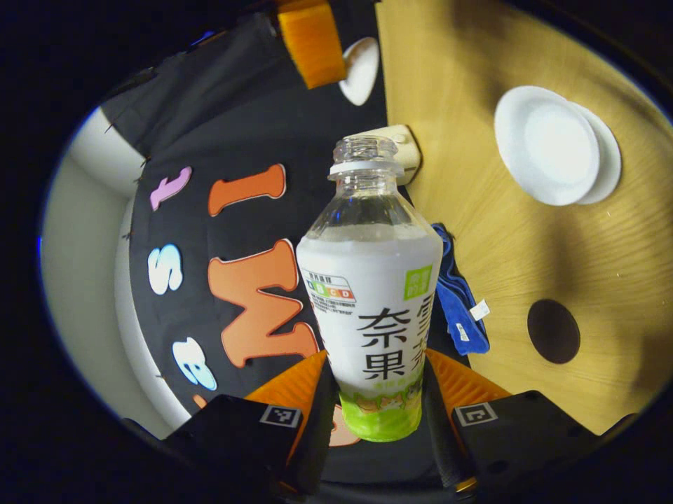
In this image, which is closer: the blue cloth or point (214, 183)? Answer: The blue cloth
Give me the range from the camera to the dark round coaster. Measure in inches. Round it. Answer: About 5in
